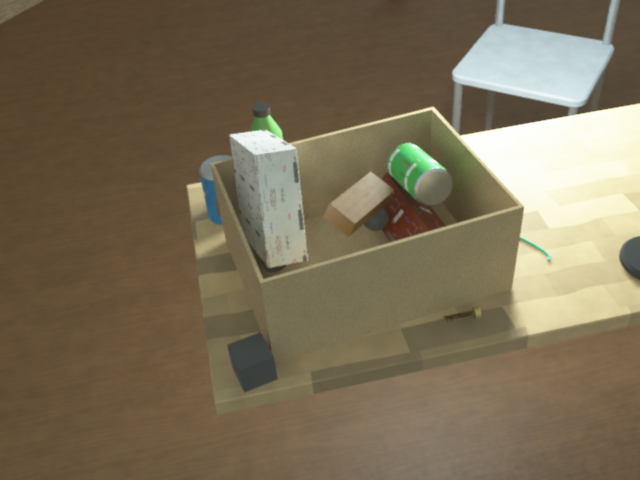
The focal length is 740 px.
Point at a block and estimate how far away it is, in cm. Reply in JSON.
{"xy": [358, 204], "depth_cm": 115.9}
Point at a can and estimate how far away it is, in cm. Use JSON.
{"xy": [419, 174], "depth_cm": 115.6}
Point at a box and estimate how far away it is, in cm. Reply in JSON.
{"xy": [269, 197], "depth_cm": 105.6}
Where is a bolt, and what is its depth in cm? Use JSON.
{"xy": [463, 315], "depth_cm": 113.5}
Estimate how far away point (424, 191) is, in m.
1.162
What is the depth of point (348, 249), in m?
1.277
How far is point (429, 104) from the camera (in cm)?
316.1
